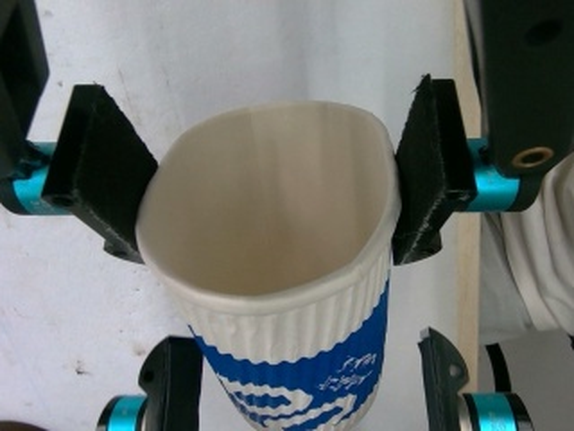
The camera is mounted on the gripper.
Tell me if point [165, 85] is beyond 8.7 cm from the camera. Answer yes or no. Yes.
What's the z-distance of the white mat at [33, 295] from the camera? 25.8 cm.
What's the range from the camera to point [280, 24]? 18.3 cm.
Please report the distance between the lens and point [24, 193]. 8.4 cm.
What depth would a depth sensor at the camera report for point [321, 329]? 8.2 cm.
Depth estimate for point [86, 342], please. 26.9 cm.
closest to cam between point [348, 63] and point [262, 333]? Point [262, 333].
